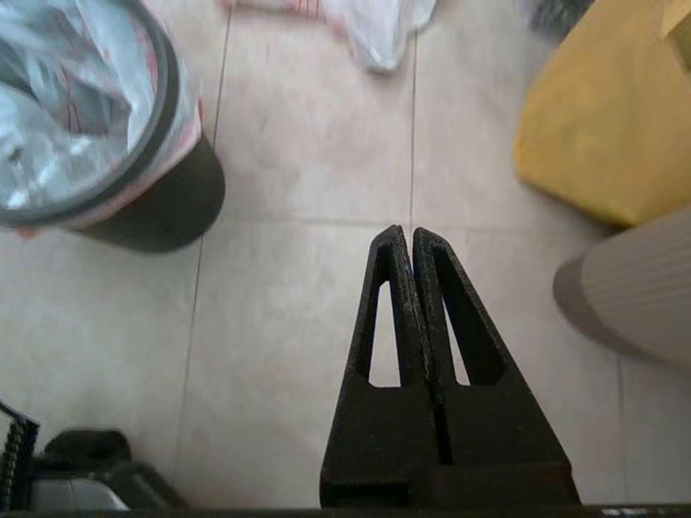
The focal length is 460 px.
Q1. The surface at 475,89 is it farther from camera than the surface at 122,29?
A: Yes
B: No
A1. A

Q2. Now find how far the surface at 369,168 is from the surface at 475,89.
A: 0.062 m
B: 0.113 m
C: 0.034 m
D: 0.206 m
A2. D

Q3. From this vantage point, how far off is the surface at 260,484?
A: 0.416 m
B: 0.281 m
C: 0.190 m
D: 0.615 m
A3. D

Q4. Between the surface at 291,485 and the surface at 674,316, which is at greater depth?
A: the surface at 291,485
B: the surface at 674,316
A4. A

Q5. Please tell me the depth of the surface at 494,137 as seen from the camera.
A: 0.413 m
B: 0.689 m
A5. B

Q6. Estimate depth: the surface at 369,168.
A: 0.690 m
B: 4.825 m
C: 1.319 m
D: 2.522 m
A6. A

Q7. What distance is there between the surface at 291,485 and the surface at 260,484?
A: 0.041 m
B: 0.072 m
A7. A

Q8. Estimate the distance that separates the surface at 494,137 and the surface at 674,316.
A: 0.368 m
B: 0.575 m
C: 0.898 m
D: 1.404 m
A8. A

